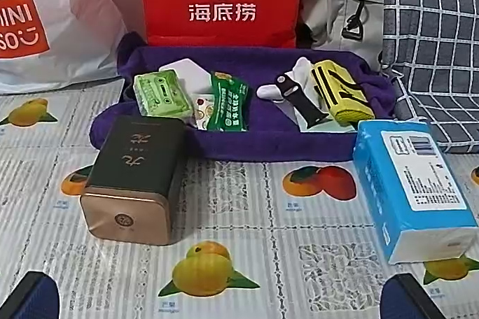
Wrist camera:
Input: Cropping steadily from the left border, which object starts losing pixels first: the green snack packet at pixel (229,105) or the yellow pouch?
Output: The green snack packet
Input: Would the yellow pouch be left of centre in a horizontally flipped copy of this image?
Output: Yes
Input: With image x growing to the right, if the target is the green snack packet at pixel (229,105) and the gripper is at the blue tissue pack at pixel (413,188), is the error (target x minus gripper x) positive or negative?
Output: Negative
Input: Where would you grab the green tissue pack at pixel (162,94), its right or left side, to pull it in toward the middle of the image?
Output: Right
